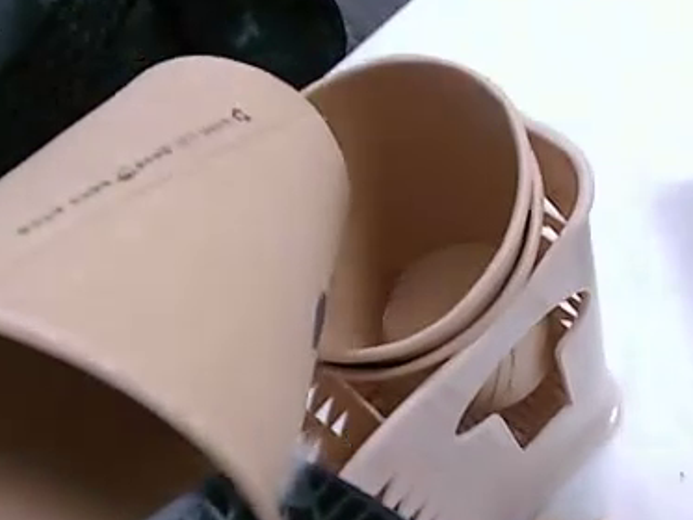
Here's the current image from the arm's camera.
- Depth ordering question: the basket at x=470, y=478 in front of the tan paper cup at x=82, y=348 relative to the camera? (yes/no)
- No
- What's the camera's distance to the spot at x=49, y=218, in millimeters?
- The depth is 118 mm.
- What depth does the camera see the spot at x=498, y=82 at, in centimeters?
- 35.7 cm.
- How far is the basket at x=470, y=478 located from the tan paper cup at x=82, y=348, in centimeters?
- roughly 15.2 cm
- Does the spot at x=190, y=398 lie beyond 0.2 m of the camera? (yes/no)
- No
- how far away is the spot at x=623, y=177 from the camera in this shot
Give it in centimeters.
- 32.8 cm or so.
